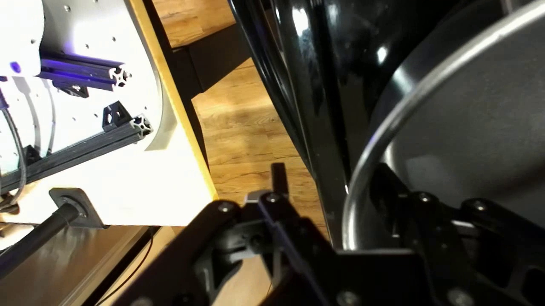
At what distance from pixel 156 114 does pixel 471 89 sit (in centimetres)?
32.1

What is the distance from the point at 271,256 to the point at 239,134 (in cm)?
123.9

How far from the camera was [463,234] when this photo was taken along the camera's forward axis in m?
0.114

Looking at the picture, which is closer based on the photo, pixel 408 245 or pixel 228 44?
pixel 408 245

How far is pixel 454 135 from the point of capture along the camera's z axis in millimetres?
181

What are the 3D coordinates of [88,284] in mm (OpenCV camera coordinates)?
(-859, 609, 1445)

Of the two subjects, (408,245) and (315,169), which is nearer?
(408,245)

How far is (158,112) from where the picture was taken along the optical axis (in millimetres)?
372

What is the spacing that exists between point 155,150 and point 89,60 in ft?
0.419

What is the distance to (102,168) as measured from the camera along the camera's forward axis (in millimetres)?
461

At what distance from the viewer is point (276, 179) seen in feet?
0.478

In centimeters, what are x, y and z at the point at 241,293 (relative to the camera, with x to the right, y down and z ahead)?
(-14.1, 59.4, 132.3)

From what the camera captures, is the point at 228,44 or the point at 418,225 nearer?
the point at 418,225

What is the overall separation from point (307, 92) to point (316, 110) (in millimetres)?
14

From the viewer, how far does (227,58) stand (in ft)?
1.969

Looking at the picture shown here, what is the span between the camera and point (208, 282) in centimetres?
9.7

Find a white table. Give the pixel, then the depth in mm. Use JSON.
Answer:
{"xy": [144, 199], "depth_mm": 469}

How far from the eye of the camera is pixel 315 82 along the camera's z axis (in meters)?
0.195
